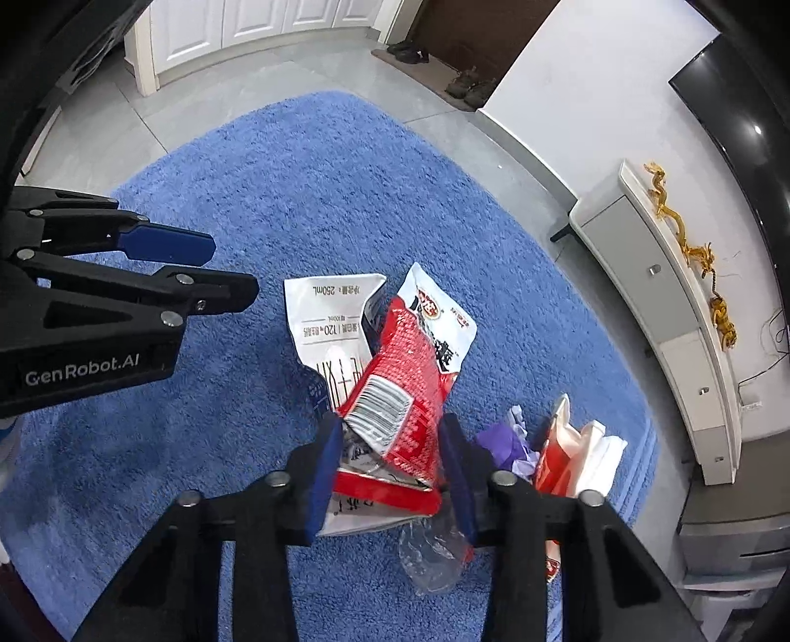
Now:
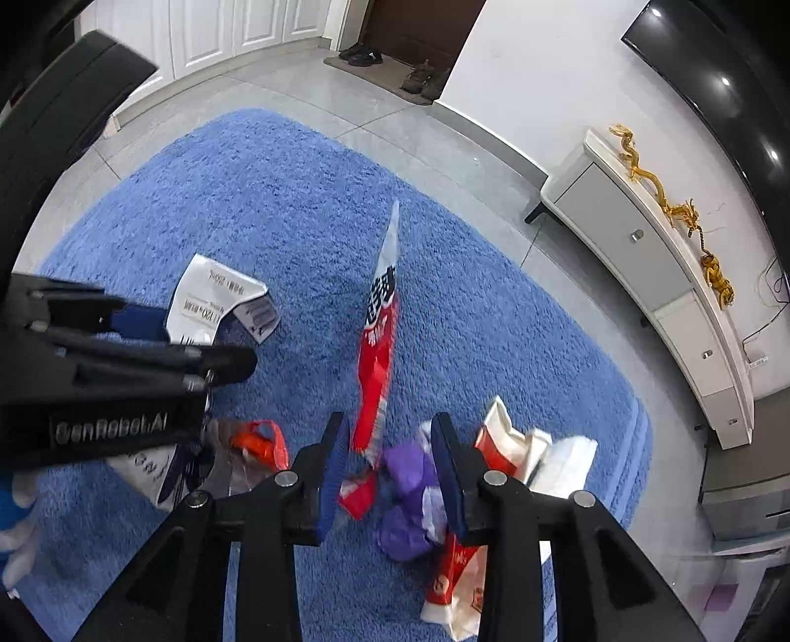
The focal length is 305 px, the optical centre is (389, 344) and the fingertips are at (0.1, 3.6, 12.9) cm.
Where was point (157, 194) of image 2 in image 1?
[252, 156]
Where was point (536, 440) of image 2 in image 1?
[596, 430]
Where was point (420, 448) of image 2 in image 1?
[509, 427]
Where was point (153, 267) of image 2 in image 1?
[255, 230]
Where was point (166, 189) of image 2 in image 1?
[263, 153]
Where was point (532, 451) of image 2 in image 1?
[591, 440]
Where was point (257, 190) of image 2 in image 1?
[365, 176]
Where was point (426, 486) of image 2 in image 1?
[515, 459]
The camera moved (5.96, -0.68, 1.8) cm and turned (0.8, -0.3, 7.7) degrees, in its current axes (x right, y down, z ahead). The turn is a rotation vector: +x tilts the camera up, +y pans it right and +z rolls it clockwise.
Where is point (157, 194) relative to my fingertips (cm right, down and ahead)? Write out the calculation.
Match in image 1: (252, 156)
Lens distortion: too large to triangulate
Depth by eye ~ 15.7 cm
Right of the camera ~ -17.4 cm
Down from the camera ~ -11.2 cm
From the fingertips = (right, down, depth) - fingertips = (-17.4, -11.2, 15.7) - (0.1, 3.6, 12.9) = (-17.5, -14.8, 2.8) cm
If I closed now, would that point be between the fingertips? no
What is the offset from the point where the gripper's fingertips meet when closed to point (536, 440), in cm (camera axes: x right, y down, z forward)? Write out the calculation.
Match in image 1: (596, 430)
Lens distortion: too large to triangulate
Depth by eye ~ 12.5 cm
Right of the camera ~ 6.8 cm
Down from the camera ~ 4.5 cm
From the fingertips = (right, down, depth) - fingertips = (6.8, 4.5, 12.5) - (0.1, 3.6, 12.9) = (6.7, 0.9, -0.4) cm
If I closed now, would that point be between the fingertips? no
